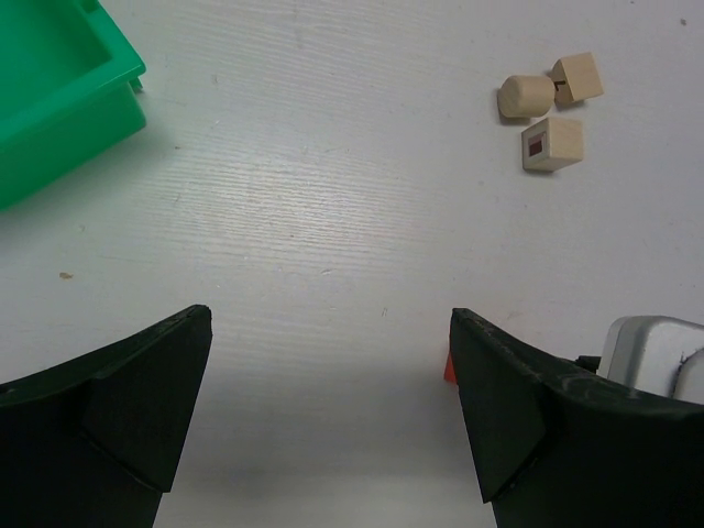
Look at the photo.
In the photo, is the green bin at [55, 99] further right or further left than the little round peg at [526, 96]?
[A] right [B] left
B
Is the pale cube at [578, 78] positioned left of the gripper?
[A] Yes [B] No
B
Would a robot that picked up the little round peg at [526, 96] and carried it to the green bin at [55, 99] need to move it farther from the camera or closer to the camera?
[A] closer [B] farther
A
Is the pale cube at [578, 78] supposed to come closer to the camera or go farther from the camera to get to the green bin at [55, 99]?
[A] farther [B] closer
B
